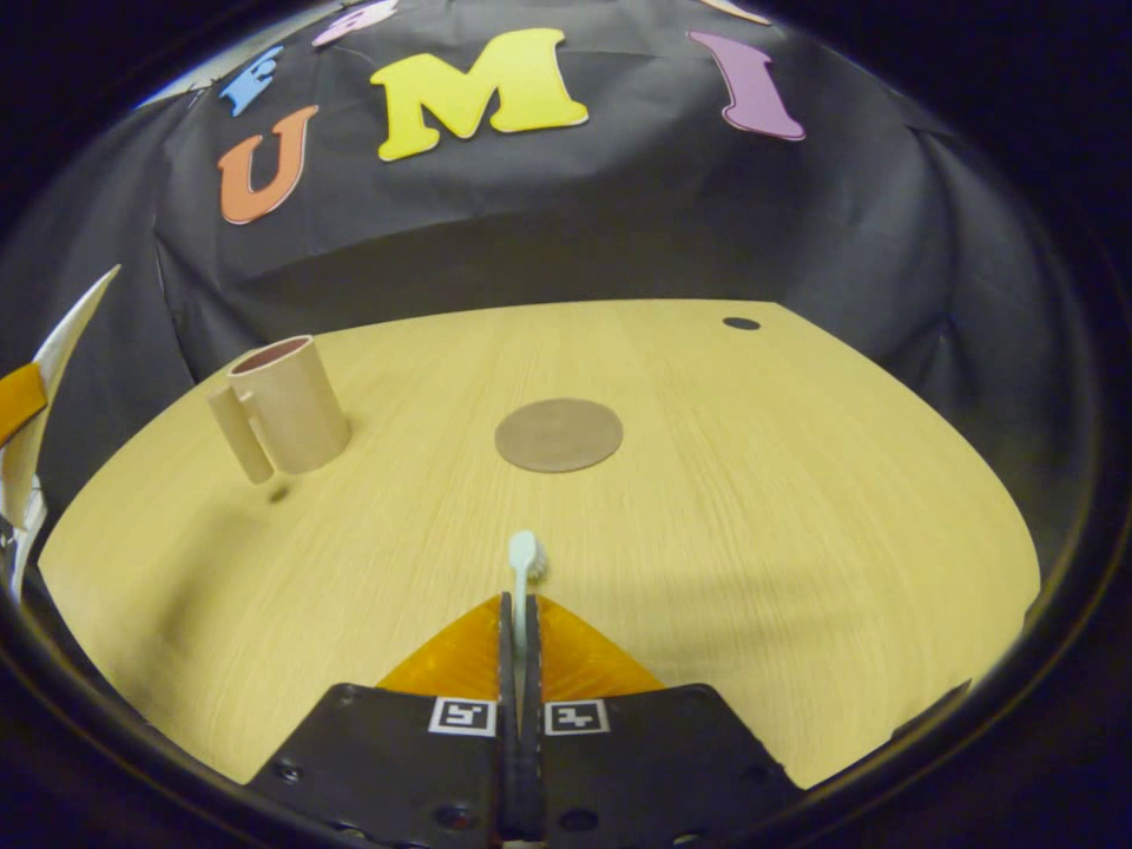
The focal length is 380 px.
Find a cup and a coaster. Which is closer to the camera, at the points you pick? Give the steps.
Cup: at (283, 405), depth ~ 21.5 cm
Coaster: at (559, 433), depth ~ 25.4 cm
Compare the depths: 21.5 < 25.4
Closer to the camera: cup
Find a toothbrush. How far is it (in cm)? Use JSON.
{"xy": [522, 560], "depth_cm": 15.1}
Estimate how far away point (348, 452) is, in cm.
26.5
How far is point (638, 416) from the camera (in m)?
0.262
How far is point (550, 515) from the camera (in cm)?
19.2
